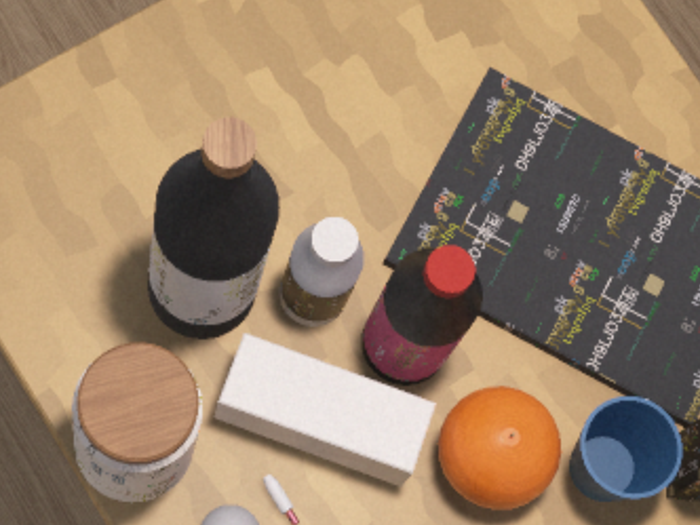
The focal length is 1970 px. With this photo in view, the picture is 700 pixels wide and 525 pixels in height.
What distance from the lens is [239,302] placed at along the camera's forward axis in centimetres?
129.3

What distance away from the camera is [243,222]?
1162 millimetres

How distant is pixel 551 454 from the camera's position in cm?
130.4

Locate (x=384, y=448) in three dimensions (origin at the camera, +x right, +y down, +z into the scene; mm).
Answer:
(23, 122, 1302)

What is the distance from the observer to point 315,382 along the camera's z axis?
1.308m

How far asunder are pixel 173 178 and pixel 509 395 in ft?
0.939

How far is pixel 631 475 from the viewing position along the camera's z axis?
136.9 centimetres

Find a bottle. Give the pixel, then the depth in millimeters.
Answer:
(321,273), 1273 millimeters

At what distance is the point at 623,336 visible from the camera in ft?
4.543

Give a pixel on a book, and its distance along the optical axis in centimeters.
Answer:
(593,245), 140.1 centimeters

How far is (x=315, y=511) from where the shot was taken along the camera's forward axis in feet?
4.394

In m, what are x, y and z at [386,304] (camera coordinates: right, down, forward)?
(0.024, 0.027, 1.257)

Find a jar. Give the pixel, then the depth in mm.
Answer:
[135,422], 1198 mm

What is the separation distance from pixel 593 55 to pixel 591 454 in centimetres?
30.0

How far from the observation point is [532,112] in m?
1.423
